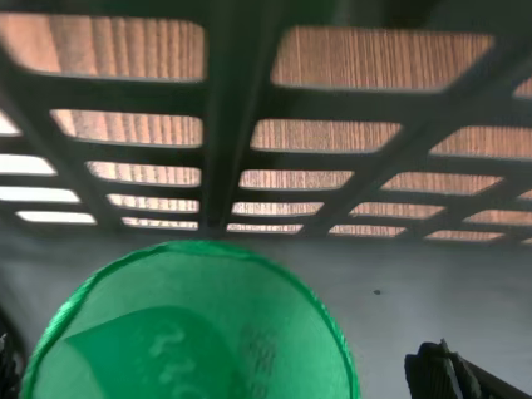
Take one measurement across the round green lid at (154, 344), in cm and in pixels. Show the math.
True size: about 6.1 cm
Edge pixels: (39, 344), (345, 344)
Size in the image = 345 - 39 = 306 px
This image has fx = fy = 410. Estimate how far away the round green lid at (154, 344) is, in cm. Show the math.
Depth = focal length * true size / size in the image = 410 * 6.1 / 306 = 8.2 cm
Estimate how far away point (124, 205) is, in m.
0.127
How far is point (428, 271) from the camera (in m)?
0.171
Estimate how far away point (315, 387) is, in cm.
7.8
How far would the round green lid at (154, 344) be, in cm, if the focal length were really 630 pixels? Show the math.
Depth = focal length * true size / size in the image = 630 * 6.1 / 306 = 12.6 cm
